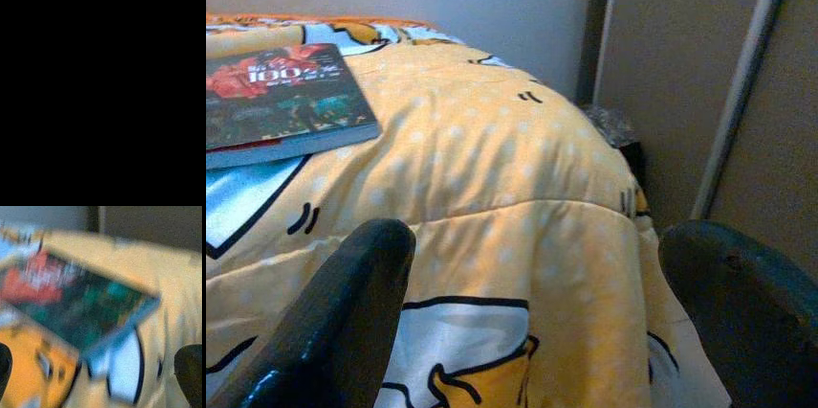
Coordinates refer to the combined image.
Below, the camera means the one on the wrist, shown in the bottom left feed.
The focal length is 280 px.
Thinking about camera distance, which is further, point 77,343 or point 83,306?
point 83,306

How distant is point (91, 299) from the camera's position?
34.7 cm

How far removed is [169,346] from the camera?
1.065 feet

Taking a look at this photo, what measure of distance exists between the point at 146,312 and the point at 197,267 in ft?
0.571

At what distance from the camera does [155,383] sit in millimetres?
291

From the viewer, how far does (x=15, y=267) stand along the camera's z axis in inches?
17.04

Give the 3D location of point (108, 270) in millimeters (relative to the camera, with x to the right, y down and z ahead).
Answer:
(11, -57, 437)

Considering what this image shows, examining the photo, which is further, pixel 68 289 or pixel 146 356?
pixel 68 289

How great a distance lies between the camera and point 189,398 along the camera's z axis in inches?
3.80

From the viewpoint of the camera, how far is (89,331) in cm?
29.6

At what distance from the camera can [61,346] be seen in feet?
0.901

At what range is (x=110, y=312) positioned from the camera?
1.074ft

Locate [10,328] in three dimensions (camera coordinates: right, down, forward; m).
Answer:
(-0.098, 0.023, 0.288)

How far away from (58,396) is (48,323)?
91mm

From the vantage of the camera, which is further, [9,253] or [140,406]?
[9,253]

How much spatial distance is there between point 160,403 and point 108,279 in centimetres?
18.3

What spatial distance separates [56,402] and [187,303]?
0.227 metres

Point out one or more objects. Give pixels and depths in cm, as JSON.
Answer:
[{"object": "book", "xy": [71, 304], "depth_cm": 33.7}]
